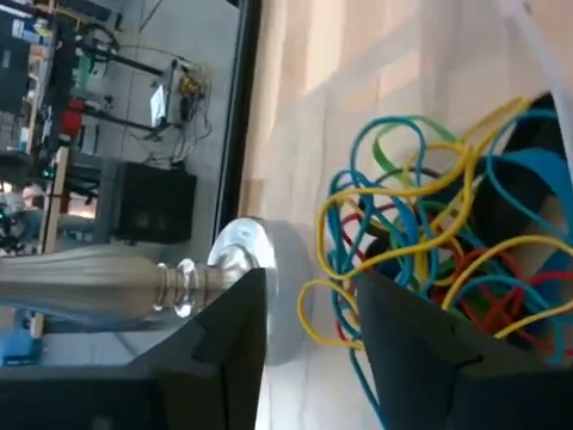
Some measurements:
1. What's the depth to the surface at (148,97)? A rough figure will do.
The camera is 357 cm from the surface at (148,97).
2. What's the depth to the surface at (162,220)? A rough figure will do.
The camera is 257 cm from the surface at (162,220).
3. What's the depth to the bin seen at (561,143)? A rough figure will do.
The camera is 15 cm from the bin seen at (561,143).
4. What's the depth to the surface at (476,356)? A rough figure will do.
The camera is 6 cm from the surface at (476,356).
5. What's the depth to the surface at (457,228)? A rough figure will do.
The camera is 16 cm from the surface at (457,228).
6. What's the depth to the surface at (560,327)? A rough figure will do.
The camera is 15 cm from the surface at (560,327).
